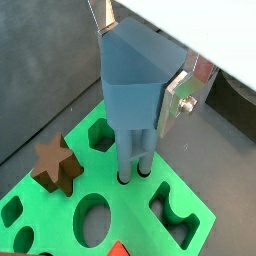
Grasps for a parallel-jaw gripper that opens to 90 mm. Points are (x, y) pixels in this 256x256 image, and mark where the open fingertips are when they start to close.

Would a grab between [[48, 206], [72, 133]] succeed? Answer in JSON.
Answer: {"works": true}

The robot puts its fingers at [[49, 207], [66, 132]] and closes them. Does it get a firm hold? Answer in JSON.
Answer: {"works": true}

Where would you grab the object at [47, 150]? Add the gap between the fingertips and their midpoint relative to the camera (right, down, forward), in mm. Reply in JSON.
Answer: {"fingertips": [[36, 196], [78, 145]], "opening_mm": 75, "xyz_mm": [-95, 44, 224]}

